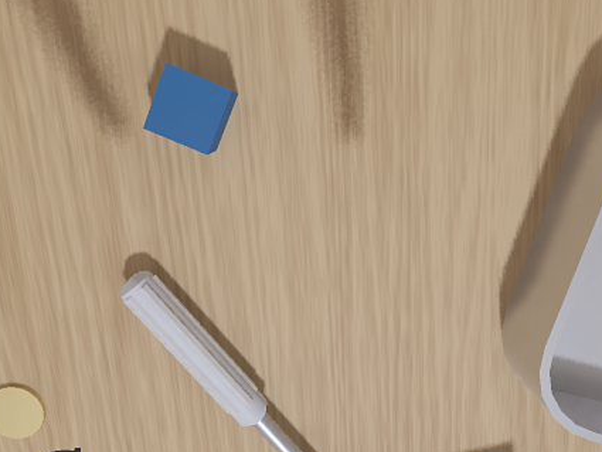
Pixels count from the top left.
| farther target (the cube near (190, 109), the screwdriver near (208, 364)) | the screwdriver |
| foreground pick, the point at (214, 289) vs the point at (167, 121) | the point at (167, 121) |
| the coin near (14, 411) depth from viewpoint | 20.9 centimeters |
